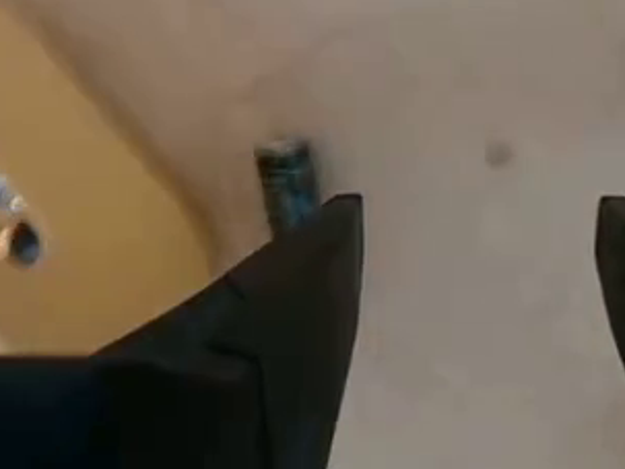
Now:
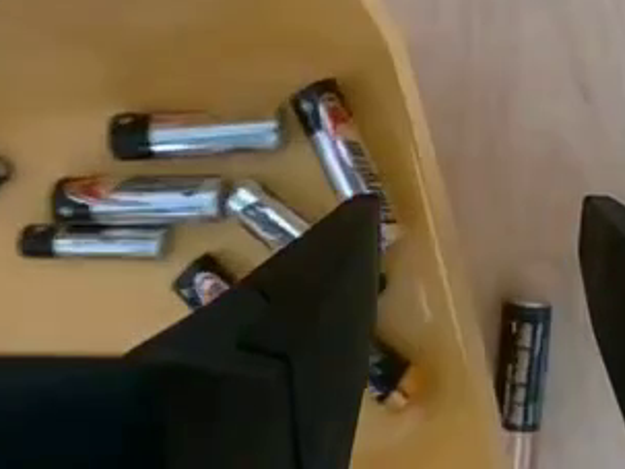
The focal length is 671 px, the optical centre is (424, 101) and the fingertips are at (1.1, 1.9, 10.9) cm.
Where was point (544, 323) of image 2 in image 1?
[300, 163]
